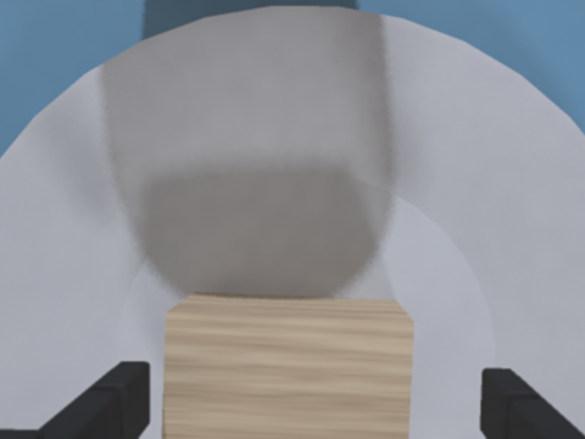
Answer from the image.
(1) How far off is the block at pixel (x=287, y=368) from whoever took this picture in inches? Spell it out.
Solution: Five inches
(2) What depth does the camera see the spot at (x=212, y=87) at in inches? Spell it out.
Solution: Six inches
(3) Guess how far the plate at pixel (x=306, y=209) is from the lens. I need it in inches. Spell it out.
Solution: Six inches
